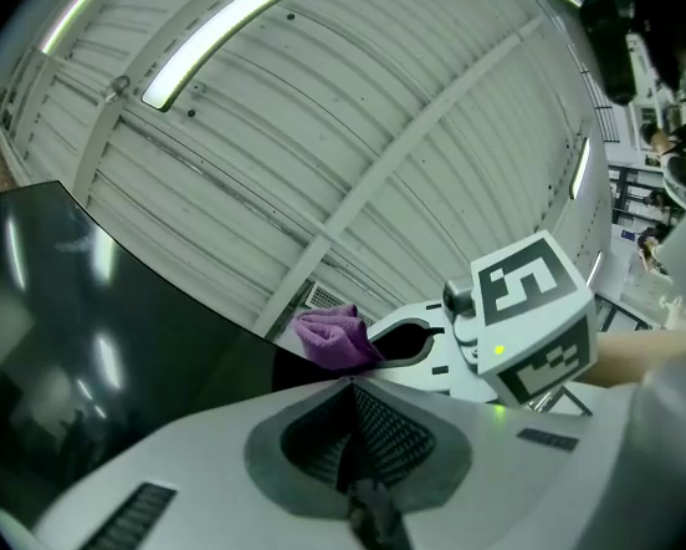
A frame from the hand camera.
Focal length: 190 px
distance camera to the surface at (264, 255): 1.256 m.
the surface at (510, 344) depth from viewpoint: 0.065 m.
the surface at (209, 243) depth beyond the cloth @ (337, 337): 1.014 m.
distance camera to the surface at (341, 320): 0.151 m.
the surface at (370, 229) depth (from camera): 1.325 m.
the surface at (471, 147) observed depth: 1.205 m.
